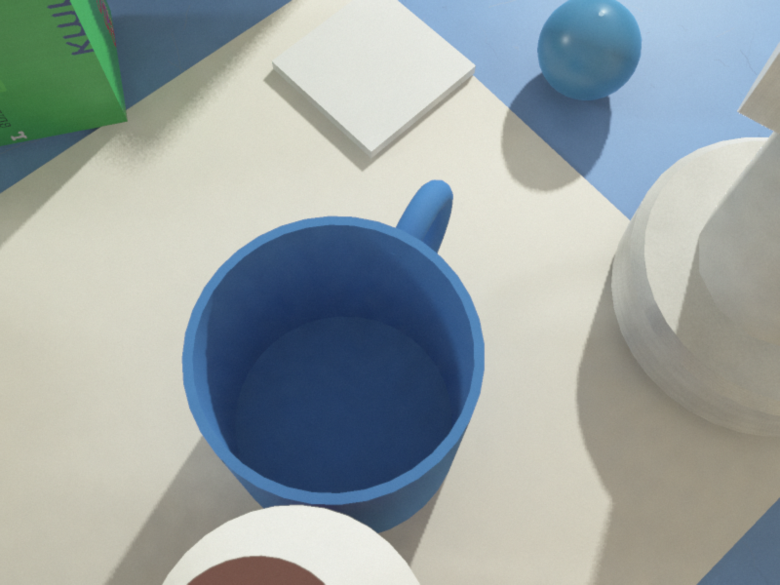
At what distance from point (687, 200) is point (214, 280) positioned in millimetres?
177

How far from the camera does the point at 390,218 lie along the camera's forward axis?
0.354 meters

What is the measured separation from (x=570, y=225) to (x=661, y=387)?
0.075m

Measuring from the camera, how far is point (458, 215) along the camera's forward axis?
355 millimetres

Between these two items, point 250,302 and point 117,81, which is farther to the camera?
point 117,81

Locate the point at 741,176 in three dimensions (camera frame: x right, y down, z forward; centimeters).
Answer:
(11.7, -3.8, 28.7)

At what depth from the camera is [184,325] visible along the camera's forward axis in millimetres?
336

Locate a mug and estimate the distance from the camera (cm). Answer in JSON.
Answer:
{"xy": [338, 363], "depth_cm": 32.7}

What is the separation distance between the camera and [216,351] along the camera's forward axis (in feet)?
0.903

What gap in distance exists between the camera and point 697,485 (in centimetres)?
31.5

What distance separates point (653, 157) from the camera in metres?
0.369

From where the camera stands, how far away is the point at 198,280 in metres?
0.343

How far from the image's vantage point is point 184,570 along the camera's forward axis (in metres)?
0.173

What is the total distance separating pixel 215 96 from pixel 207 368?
0.512 feet

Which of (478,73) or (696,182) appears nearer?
(696,182)

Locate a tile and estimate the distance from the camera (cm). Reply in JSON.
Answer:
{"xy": [373, 70], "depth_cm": 37.5}

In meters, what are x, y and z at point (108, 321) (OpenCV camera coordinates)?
(-0.109, 0.011, 0.336)

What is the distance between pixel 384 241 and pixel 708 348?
121 mm

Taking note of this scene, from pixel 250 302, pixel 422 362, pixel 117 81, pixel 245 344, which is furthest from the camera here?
pixel 117 81
